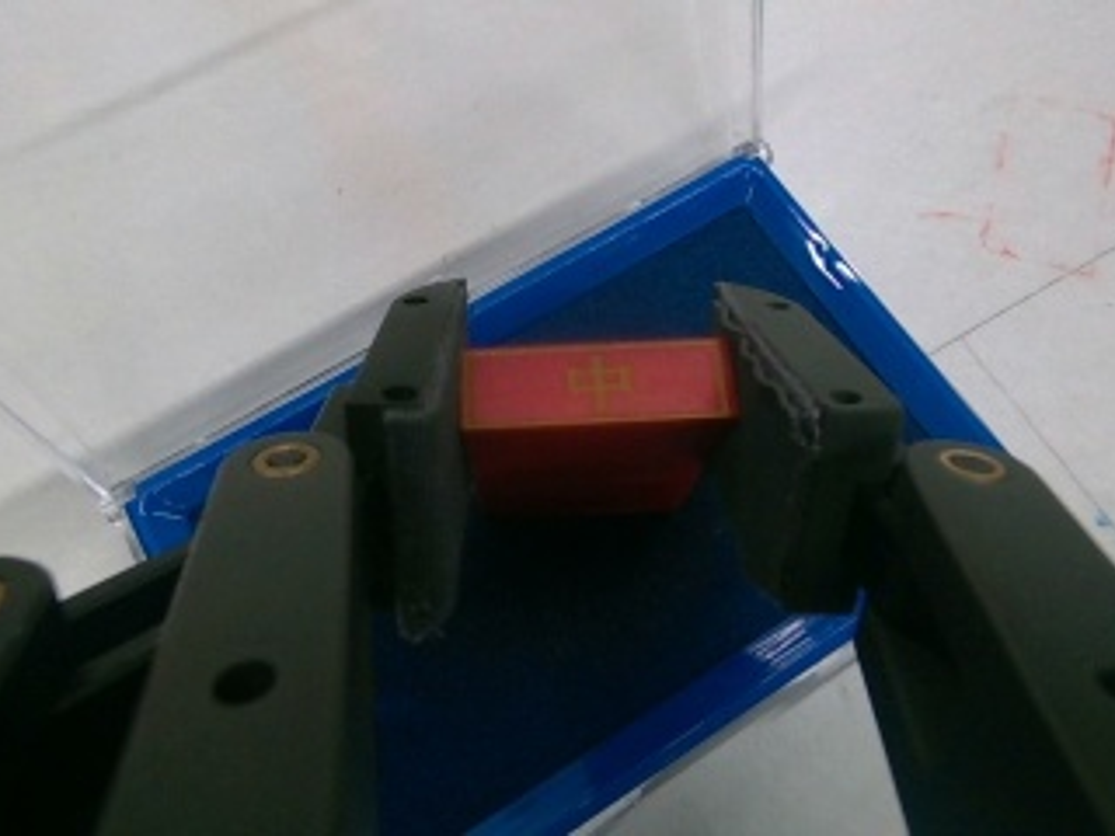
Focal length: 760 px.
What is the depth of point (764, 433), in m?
0.086
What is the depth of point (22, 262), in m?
0.161
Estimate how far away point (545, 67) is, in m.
0.176
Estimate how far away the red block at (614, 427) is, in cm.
8.9
